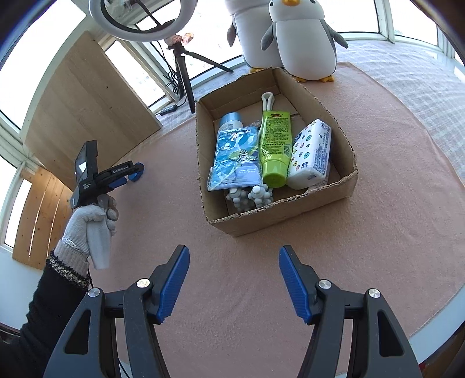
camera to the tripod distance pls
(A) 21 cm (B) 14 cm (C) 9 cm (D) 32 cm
D
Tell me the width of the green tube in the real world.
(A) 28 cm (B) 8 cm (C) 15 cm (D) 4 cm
D
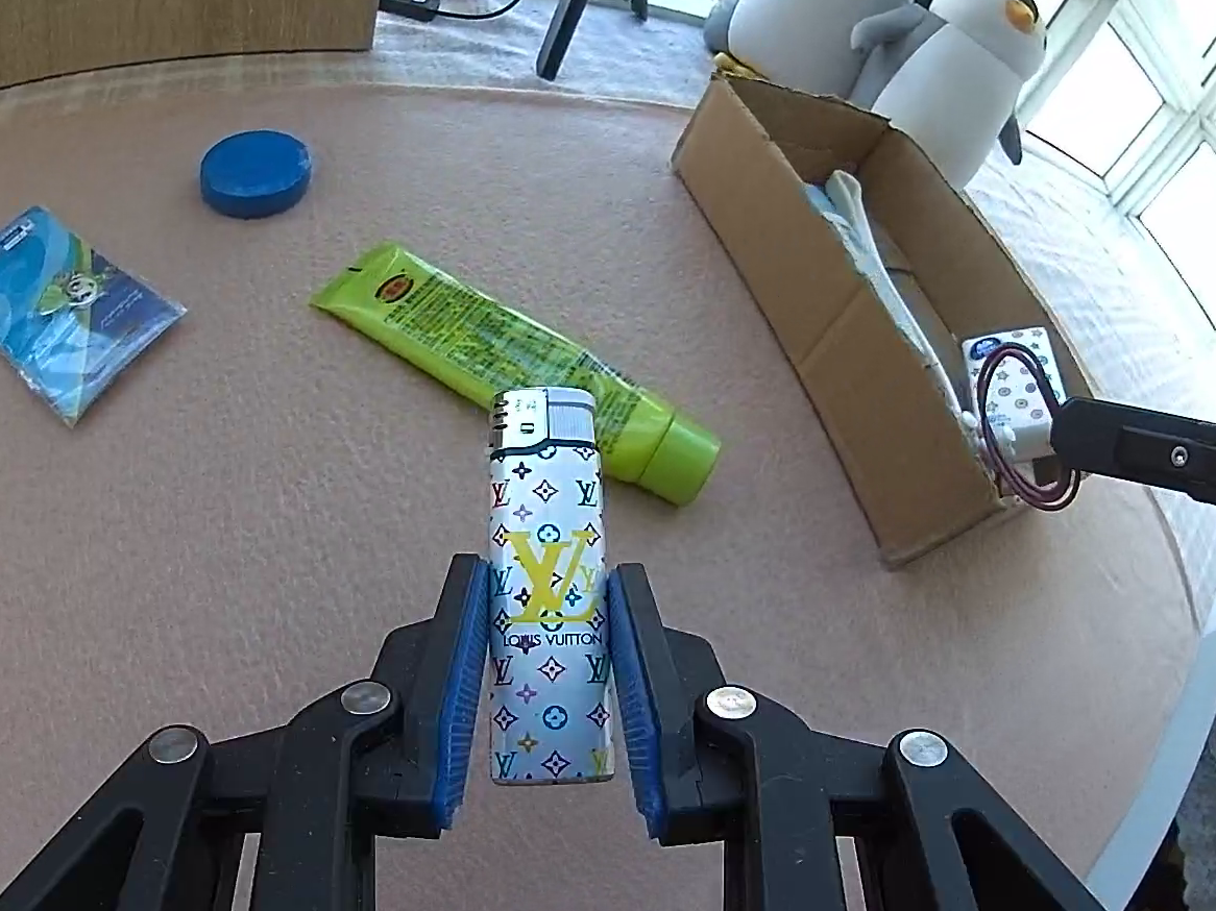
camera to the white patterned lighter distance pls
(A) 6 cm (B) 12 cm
B
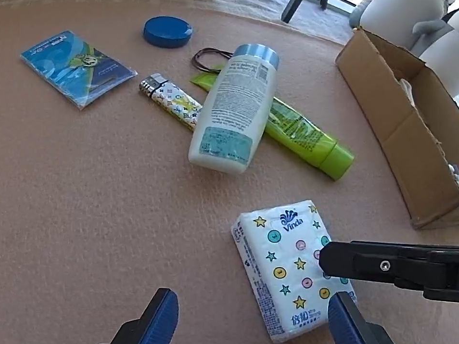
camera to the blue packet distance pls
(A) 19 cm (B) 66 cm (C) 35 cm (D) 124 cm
A
